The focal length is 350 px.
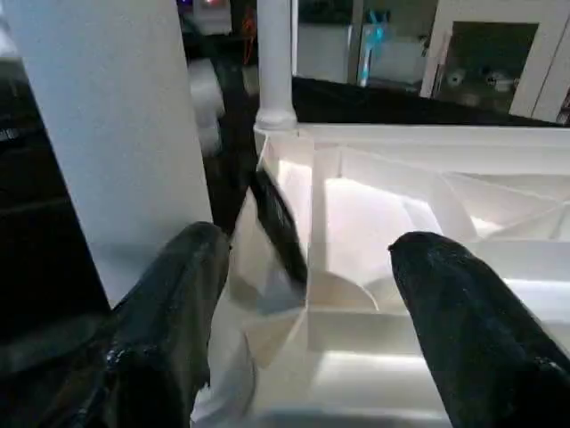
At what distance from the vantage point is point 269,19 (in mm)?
358

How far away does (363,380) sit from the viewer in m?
0.199

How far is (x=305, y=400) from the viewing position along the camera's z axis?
0.189 metres

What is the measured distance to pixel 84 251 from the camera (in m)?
0.300

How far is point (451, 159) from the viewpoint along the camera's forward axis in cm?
42.0

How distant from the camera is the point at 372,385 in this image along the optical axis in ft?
0.645

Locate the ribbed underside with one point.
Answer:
(357, 222)

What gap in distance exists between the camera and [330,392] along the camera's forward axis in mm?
193

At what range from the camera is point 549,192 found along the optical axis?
1.221ft
